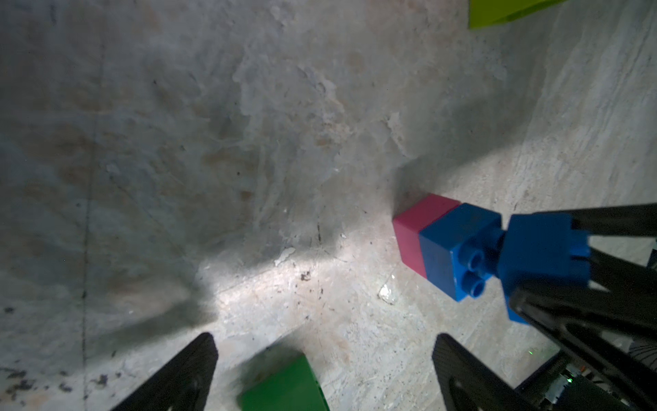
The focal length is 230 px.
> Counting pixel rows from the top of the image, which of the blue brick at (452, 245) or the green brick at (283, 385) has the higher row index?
the green brick
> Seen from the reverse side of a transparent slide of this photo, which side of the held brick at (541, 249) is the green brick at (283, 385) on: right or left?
right
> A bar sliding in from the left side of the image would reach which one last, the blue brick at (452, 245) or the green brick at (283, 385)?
the blue brick
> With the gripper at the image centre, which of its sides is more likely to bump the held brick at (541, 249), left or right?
right
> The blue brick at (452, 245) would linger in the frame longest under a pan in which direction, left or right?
right
